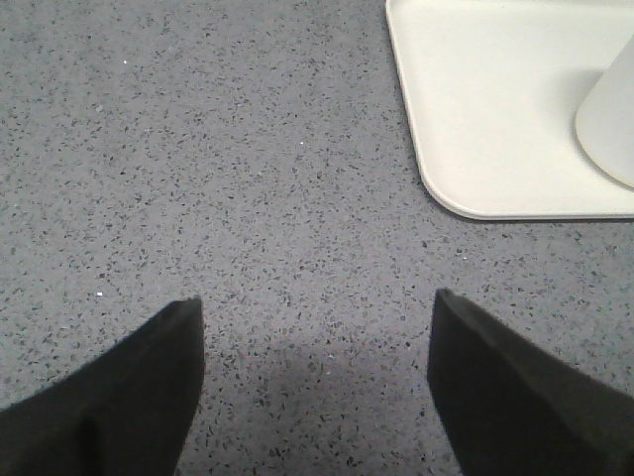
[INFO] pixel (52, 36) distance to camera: 33.4 centimeters
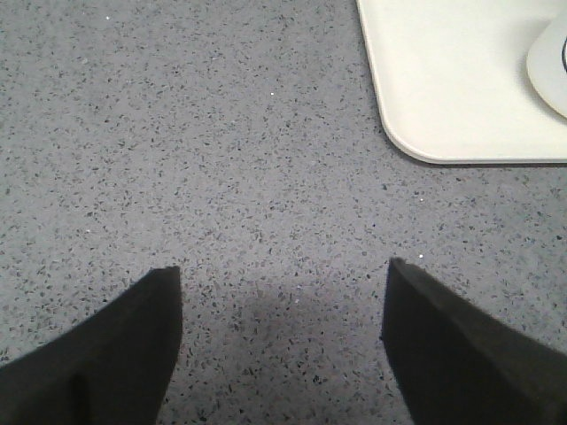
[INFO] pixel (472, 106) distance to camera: 30.8 centimeters
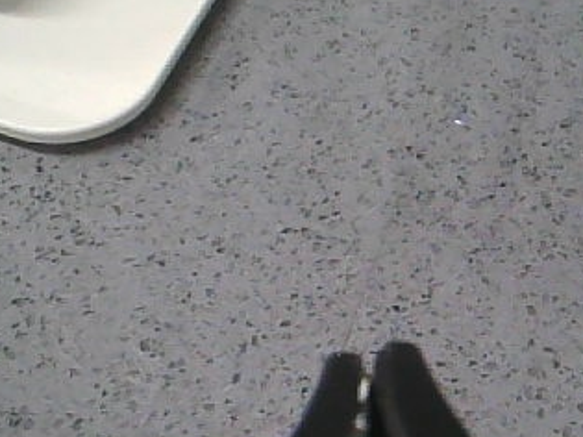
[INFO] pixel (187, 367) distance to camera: 27.3 centimeters
